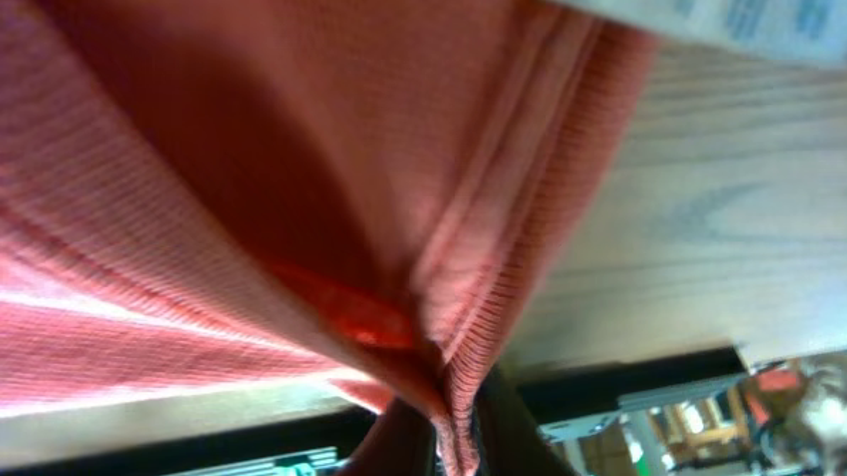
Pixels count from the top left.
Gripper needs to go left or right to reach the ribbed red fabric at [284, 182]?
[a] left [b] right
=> a
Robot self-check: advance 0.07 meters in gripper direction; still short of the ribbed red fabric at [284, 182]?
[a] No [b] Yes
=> a
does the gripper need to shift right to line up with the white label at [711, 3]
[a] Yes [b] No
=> a
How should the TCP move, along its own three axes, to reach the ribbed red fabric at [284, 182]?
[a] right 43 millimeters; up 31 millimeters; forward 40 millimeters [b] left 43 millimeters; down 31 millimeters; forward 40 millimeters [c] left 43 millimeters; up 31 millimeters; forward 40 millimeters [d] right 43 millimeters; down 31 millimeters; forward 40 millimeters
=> c
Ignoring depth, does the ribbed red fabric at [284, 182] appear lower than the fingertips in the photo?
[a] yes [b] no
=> b
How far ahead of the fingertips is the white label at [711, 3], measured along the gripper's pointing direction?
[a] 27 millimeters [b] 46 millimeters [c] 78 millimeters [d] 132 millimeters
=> b
